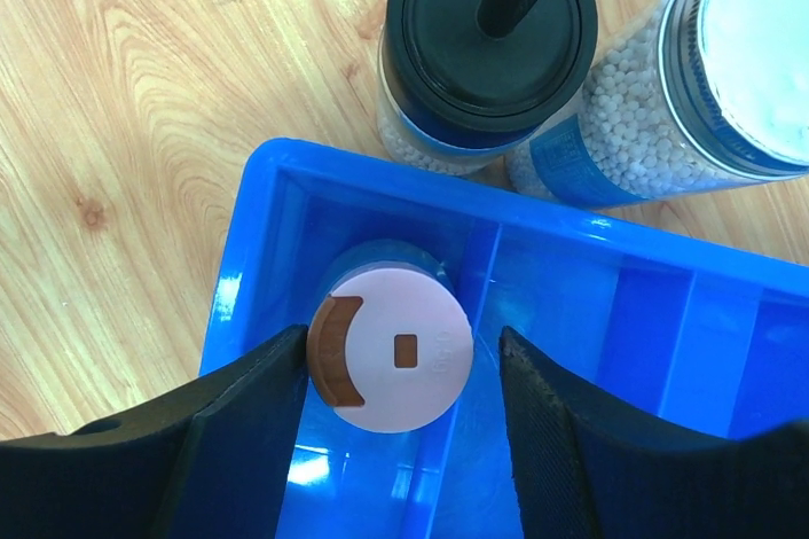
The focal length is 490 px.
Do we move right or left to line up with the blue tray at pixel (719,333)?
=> right
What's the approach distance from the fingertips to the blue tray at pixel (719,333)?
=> 6.4 centimetres
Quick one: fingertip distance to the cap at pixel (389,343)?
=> 1.3 centimetres
